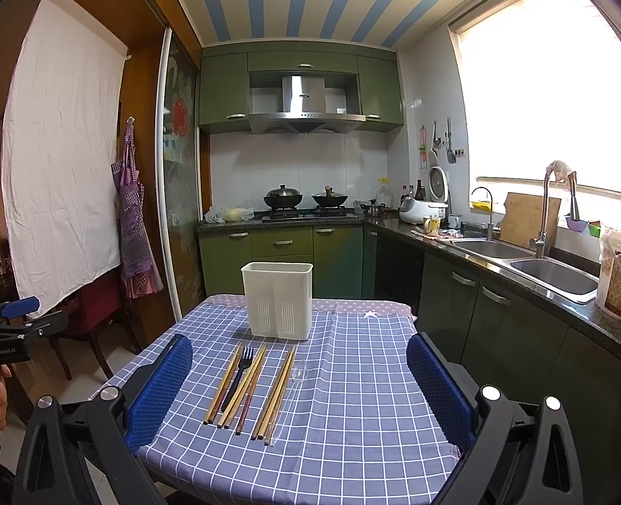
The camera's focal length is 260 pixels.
Operator: I want to know how far the spot at (398, 198) is from the camera. A rough figure will do.
Robot: 2356 mm
Operator: Estimate the distance between the camera and the spot at (179, 241). A rough figure will do.
Robot: 1575 mm
Operator: How far back from the lens is the spot at (222, 49)? A rough figure will do.
Robot: 1686 mm
Operator: Which of the spot at (321, 370) or the spot at (354, 462) is the shorter distance from the camera?
Robot: The spot at (354, 462)
